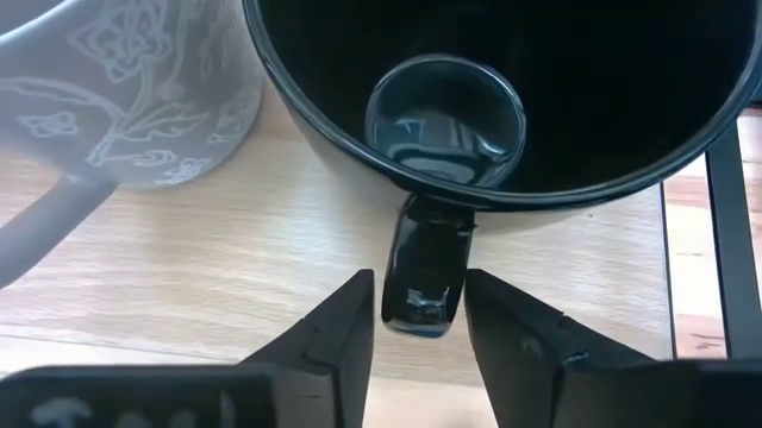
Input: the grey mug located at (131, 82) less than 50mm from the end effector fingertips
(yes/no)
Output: No
